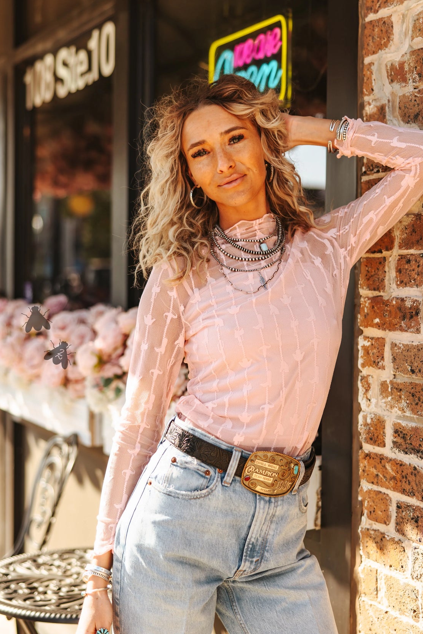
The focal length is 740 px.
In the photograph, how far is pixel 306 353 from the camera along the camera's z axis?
1651 mm

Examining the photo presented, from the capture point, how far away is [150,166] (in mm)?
2077

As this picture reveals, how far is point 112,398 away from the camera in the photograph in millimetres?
2940

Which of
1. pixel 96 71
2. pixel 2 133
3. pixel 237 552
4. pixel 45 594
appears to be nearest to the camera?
pixel 237 552

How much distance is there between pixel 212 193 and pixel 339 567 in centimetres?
110

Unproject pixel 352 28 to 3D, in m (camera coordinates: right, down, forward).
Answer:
(0.38, -0.77, 2.00)

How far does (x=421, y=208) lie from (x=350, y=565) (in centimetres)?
98

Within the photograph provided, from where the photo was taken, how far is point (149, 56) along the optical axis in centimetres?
324

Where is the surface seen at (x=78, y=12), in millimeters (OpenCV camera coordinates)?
(-650, -1489, 3688)

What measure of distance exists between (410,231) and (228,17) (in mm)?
1427

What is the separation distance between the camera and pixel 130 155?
3.21 metres

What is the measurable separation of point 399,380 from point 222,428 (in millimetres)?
490

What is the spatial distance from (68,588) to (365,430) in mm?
1250

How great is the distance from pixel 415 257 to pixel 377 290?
15cm

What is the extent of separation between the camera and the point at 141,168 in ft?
10.2

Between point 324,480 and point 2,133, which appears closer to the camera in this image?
point 324,480

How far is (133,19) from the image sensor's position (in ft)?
10.6

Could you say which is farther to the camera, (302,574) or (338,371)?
(338,371)

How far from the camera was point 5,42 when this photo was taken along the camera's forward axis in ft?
14.8

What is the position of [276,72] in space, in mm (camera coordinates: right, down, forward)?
(222, -833, 2547)

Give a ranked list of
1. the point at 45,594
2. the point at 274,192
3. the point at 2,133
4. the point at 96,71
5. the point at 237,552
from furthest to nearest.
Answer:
the point at 2,133
the point at 96,71
the point at 45,594
the point at 274,192
the point at 237,552

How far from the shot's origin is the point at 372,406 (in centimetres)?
192

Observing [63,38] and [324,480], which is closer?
[324,480]
